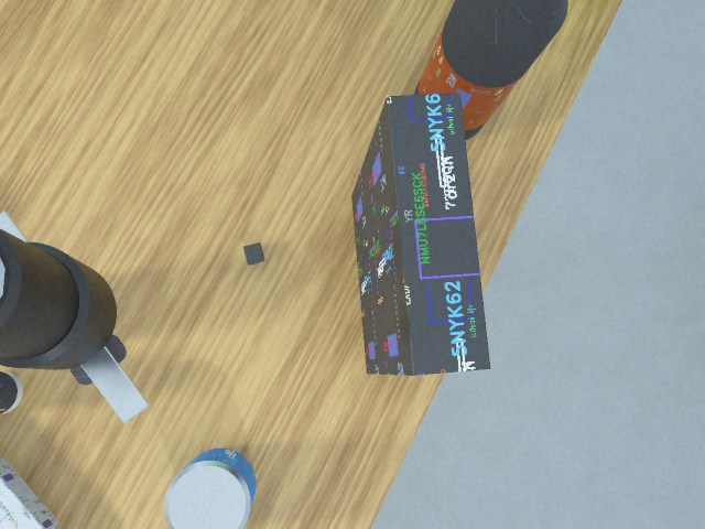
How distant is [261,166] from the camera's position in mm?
766

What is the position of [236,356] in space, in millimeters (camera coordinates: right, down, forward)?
(-122, 96, 733)

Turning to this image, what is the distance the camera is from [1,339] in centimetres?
25.7

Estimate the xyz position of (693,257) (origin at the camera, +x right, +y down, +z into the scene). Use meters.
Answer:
(0.803, -0.017, 1.650)

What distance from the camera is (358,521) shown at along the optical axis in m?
0.719

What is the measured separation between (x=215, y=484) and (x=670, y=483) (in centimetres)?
130.1

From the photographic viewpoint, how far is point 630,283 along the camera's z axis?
1626mm

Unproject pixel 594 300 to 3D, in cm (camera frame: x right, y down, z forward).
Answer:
(55.7, 8.2, 161.3)

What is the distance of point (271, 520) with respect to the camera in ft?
2.334

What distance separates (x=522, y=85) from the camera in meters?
0.807

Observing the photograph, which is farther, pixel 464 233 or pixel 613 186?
pixel 613 186

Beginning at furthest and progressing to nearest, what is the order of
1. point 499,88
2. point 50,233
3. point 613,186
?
point 613,186 > point 50,233 > point 499,88

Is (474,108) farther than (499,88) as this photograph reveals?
Yes

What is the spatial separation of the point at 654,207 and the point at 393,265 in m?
1.346

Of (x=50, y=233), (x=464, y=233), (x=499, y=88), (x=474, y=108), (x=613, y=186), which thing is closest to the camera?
(x=464, y=233)

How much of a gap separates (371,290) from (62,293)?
1.249 feet

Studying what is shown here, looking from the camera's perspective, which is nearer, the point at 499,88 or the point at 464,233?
the point at 464,233

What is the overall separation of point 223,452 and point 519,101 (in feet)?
1.647

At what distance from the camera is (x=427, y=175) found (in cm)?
48.2

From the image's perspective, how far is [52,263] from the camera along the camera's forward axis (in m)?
0.295

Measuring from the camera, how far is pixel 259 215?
75.7 cm

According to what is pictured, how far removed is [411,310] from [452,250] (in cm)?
5.0

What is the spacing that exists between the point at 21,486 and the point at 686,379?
1.427 m
